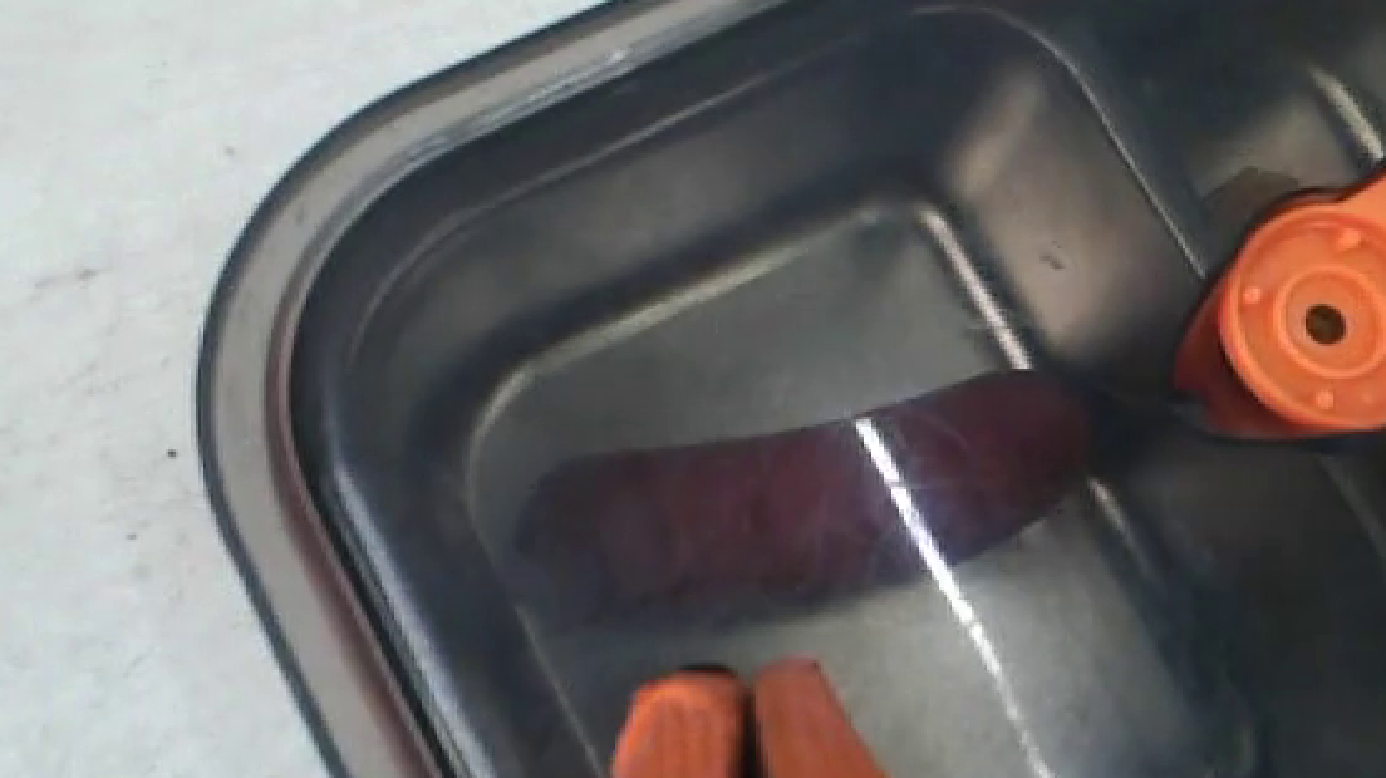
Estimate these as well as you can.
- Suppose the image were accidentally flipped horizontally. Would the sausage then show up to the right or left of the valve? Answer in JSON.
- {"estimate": "right"}
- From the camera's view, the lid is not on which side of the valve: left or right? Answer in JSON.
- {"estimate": "right"}
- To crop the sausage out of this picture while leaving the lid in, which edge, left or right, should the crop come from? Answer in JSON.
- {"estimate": "right"}
